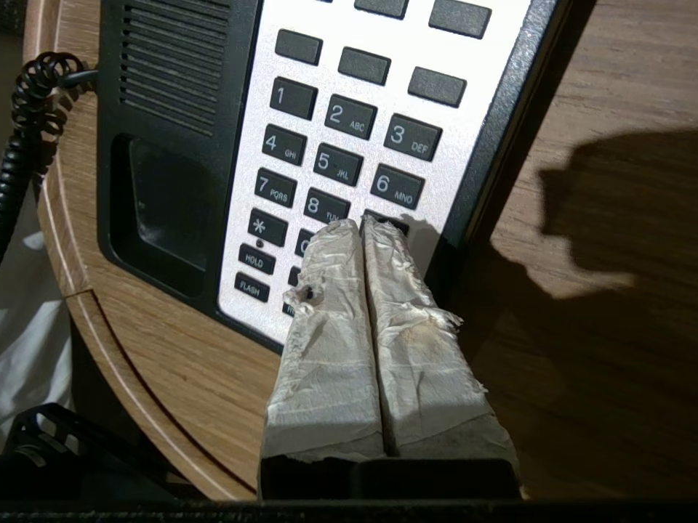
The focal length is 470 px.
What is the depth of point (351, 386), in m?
0.077
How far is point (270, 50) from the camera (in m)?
0.142
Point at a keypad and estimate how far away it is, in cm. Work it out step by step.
Pixel: (350, 115)
Endpoints: (328, 109), (373, 124)
Size in the image = √((373 - 328)² + (124 - 109)²) = 47 px
True size ≈ 1.4 cm
Depth = focal length × true size / size in the image = 470 × 1.4 / 47 = 14.0 cm
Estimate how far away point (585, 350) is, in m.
0.157
